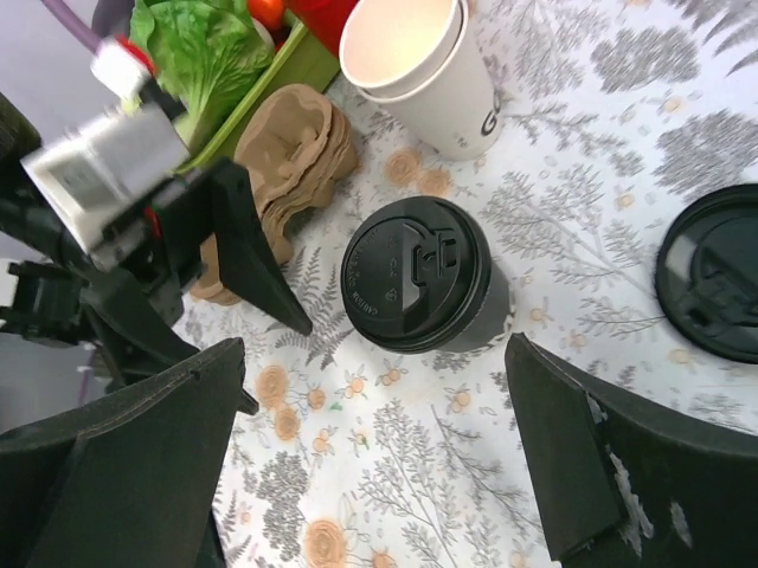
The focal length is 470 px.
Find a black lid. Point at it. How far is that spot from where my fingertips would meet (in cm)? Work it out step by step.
Where the fingertips would meet: at (375, 349), depth ≈ 14.9 cm
Black lid: at (706, 271), depth ≈ 24.9 cm
Ahead = object depth − fingertip depth = 24.9 − 14.9 = 10.0 cm
Right of the fingertips ≈ 17.8 cm
Down from the fingertips ≈ -2.9 cm
Straight-line distance = √(ahead² + right² + down²) = √(10.0² + 17.8² + (-2.9)²) = 20.6 cm
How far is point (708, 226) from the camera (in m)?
0.254
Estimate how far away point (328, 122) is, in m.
0.389
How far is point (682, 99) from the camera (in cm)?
30.8
